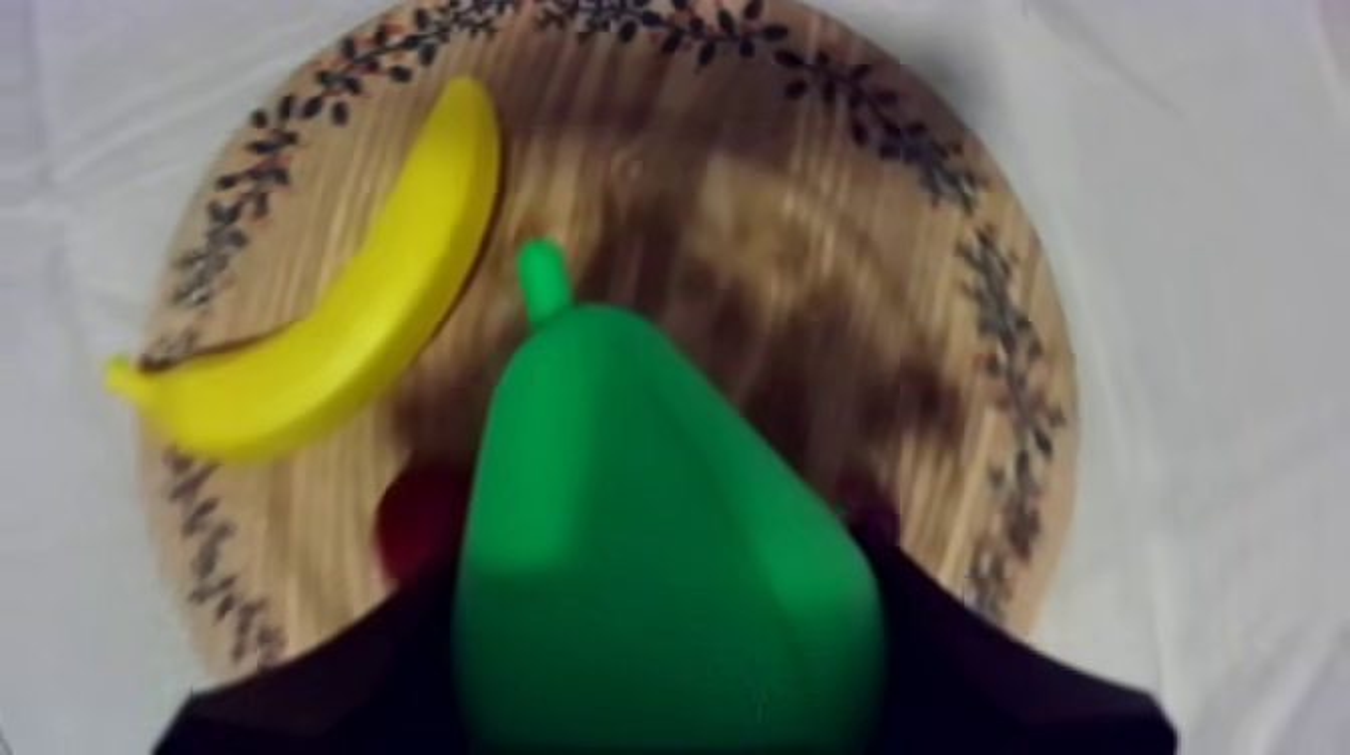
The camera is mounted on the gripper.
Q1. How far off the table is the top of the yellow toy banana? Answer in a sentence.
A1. The top of the yellow toy banana is 34mm above the table.

